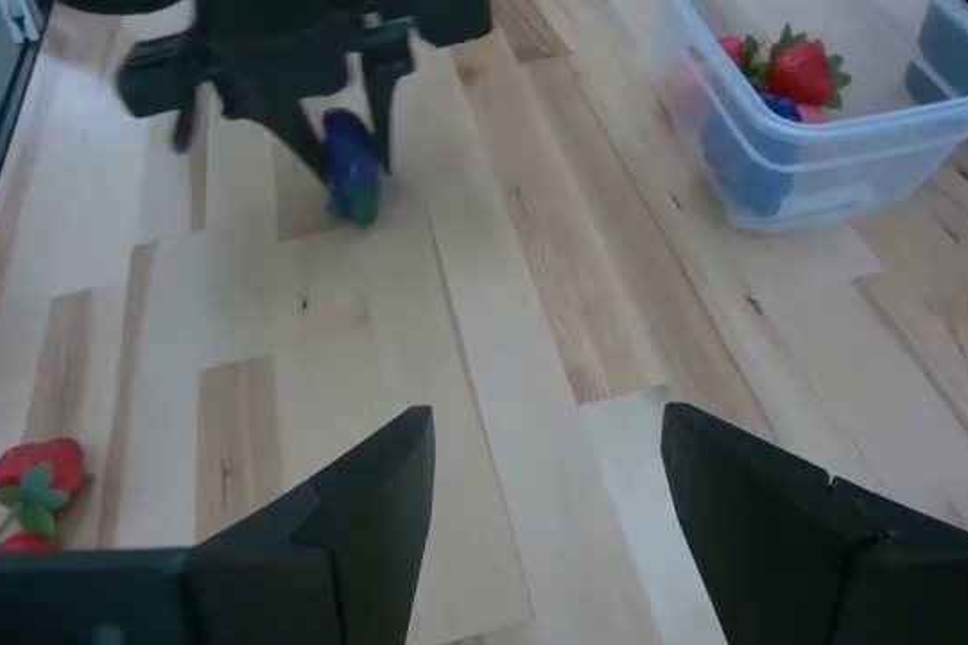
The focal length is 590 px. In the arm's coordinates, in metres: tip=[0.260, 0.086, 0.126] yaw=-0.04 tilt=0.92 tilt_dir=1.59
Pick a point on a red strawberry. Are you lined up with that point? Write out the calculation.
Red strawberry: pixel (60, 450)
Going straight down, the gripper lands at: (545, 566)
Gap right in the picture: about -0.211 m
Gap up in the picture: about 0.045 m
Picture right, in the arm's axes = (cos(yaw), sin(yaw)) = (cos(-0.04), sin(-0.04)) = (0.999, -0.040)
Picture up, in the arm's axes = (-sin(yaw), cos(yaw)) = (0.040, 0.999)
Move = gap right * picture right + gap up * picture up = -0.211 * (0.999, -0.040) + 0.045 * (0.040, 0.999) = (-0.209, 0.053) m
Goal = tip + move = (0.260, 0.086) + (-0.209, 0.053) = (0.051, 0.139) m
Length of the move = sqrt((-0.209)^2 + 0.053^2) = 0.216 m
Lined up (within 0.02 m)? 0.216 >= 0.02, so no
